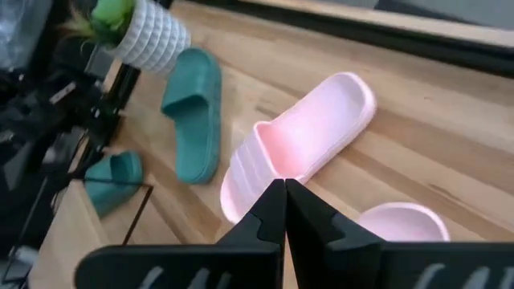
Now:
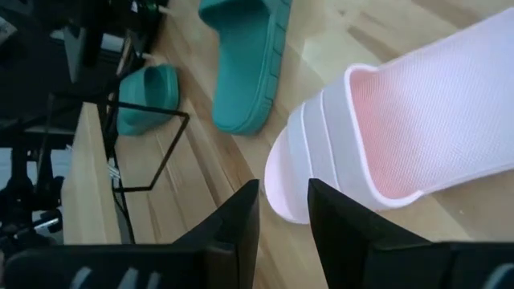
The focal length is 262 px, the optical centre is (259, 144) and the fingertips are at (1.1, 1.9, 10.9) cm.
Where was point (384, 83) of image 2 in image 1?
[275, 129]
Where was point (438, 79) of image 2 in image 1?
[301, 121]
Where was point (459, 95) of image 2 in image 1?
[311, 126]
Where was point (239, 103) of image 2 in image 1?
[195, 161]
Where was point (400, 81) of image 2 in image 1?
[283, 126]
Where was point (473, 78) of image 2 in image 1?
[315, 117]
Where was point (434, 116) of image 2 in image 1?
[301, 138]
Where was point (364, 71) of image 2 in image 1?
[263, 124]
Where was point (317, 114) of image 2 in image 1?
[245, 152]
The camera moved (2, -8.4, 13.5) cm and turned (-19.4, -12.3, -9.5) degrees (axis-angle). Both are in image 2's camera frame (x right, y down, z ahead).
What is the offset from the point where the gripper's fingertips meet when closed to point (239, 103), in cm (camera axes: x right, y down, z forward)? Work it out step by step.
Match in image 1: (195, 161)
Lens distortion: small
Without the rotation = (195, 161) rotated by (19.4, 12.3, 9.5) degrees = (257, 65)
Shift in y = 65 - 103 = -38 px
Pixels from centre = 65 - 144 = -79 px
Depth = (focal length * move down - pixels from centre * move ahead) / shift = (262 * (-8.4) - (-79) * 13.5) / (-38) = (-2200.8 - (-1066.5)) / (-38) = -1134.3 / (-38) = 29.8 cm
Right of the camera = (x - centre x) * depth / focal length = (239 - 259) * 29.8 / 262 = -2.3 cm
Down from the camera = (y - centre y) * depth / focal length = (103 - 144) * 29.8 / 262 = -4.7 cm
From the fingertips = (right, down, depth) - fingertips = (-2.3, -4.7, 29.8) - (1.1, 1.9, 10.9) = (-3.4, -6.6, 18.9) cm
Would closing now pinch that exact spot? no
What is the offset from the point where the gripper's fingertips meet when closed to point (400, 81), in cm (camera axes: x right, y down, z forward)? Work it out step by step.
Match in image 1: (283, 126)
Lens distortion: small
Without the rotation = (283, 126) rotated by (19.4, 12.3, 9.5) degrees = (358, 38)
Shift in y = 38 - 81 = -43 px
Pixels from centre = 38 - 144 = -106 px
Depth = (focal length * move down - pixels from centre * move ahead) / shift = (262 * (-8.4) - (-106) * 13.5) / (-43) = (-2200.8 - (-1431)) / (-43) = -769.8 / (-43) = 17.9 cm
Right of the camera = (x - centre x) * depth / focal length = (400 - 259) * 17.9 / 262 = 9.6 cm
Down from the camera = (y - centre y) * depth / focal length = (81 - 144) * 17.9 / 262 = -4.3 cm
From the fingertips = (right, down, depth) - fingertips = (9.6, -4.3, 17.9) - (1.1, 1.9, 10.9) = (8.5, -6.2, 7.0) cm
Would closing now pinch that exact spot? no
